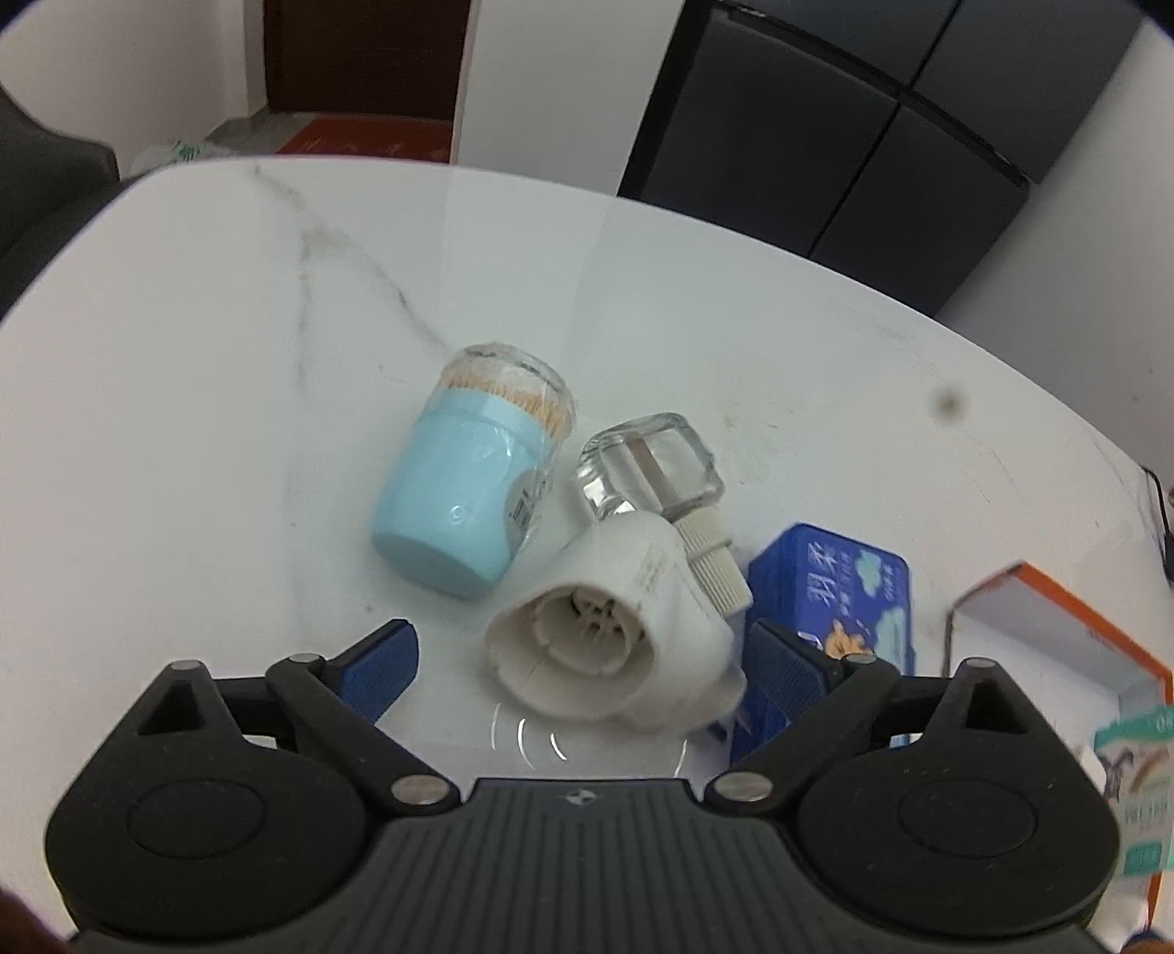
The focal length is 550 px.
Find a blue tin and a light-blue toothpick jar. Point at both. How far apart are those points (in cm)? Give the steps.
Blue tin: at (842, 596), depth ≈ 16.8 cm
Light-blue toothpick jar: at (469, 492), depth ≈ 14.5 cm
Gap across the image ≈ 12.1 cm
Depth gap = 16.8 - 14.5 = 2.3 cm
Distance = √(gap across the image² + depth gap²) = √(12.1² + 2.3²) = 12.3 cm
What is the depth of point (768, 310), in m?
0.286
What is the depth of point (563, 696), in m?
0.142
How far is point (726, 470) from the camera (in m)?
0.222
